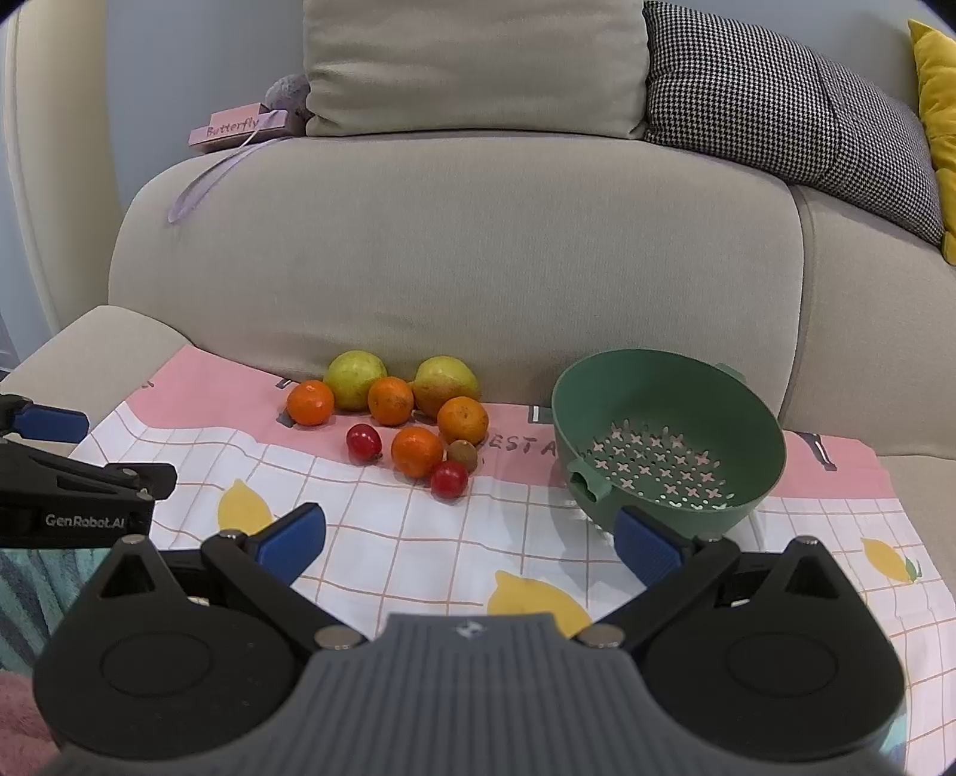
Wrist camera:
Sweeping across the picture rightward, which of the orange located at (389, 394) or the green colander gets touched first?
the orange

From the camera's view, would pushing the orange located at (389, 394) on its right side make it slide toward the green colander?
no

